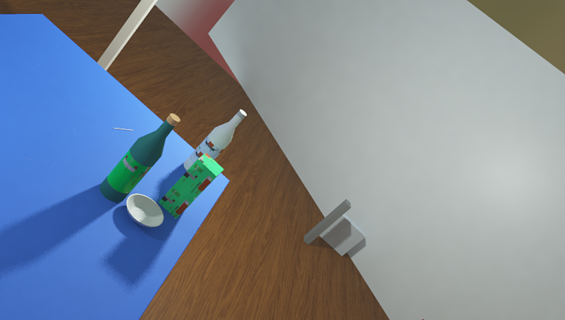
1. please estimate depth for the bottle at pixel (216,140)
1.50 meters
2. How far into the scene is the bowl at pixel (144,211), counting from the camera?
1.22 meters
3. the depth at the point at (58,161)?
1.12 meters
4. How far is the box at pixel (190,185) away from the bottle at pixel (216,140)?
0.28 meters
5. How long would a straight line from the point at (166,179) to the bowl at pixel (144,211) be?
0.21 meters
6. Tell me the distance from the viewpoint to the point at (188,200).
1.28 meters
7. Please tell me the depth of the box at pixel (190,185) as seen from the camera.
1.27 meters
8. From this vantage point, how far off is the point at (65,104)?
1.32 meters
